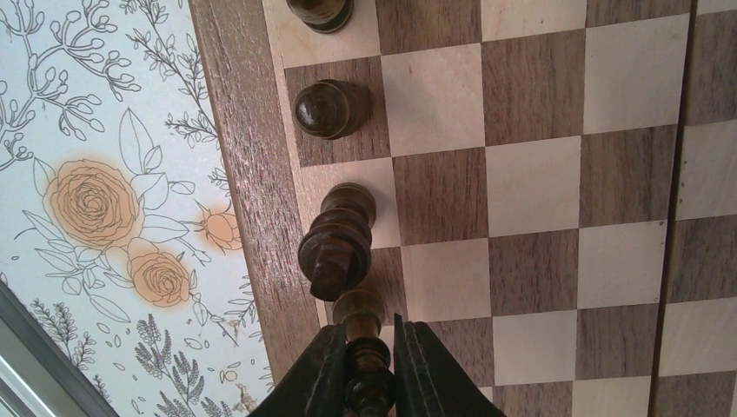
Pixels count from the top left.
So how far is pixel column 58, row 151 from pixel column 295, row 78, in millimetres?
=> 110 millimetres
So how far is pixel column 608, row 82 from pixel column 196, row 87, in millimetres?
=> 140 millimetres
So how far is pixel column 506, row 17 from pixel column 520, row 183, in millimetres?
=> 50 millimetres
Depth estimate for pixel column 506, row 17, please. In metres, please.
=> 0.107 metres
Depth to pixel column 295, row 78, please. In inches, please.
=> 4.5 inches
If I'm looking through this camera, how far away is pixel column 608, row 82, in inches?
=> 4.3 inches
